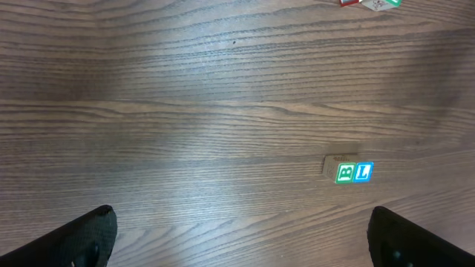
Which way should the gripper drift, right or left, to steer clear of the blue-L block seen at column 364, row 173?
left
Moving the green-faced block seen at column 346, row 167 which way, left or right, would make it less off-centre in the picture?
left
